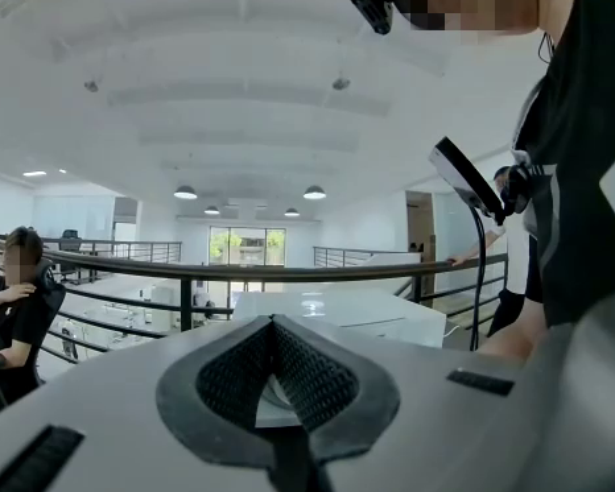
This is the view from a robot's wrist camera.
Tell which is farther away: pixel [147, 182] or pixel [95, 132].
pixel [147, 182]
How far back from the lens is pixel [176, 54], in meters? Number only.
1.59
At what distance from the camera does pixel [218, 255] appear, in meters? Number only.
5.93
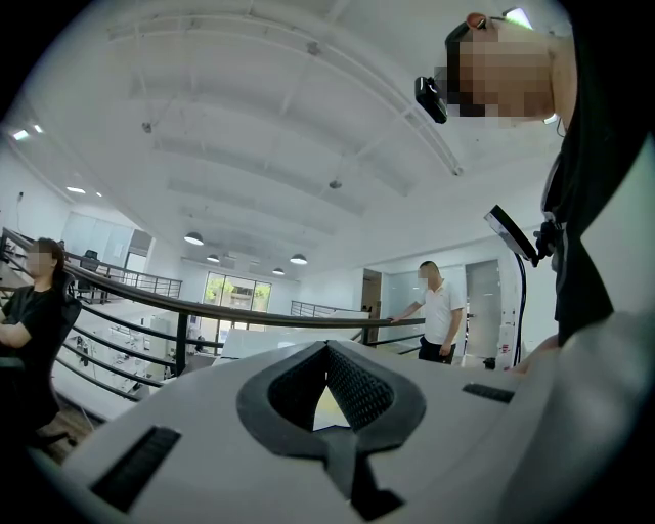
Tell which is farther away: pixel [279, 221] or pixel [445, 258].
pixel [279, 221]
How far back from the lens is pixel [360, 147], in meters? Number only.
2.28
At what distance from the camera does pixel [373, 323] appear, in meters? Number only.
1.34
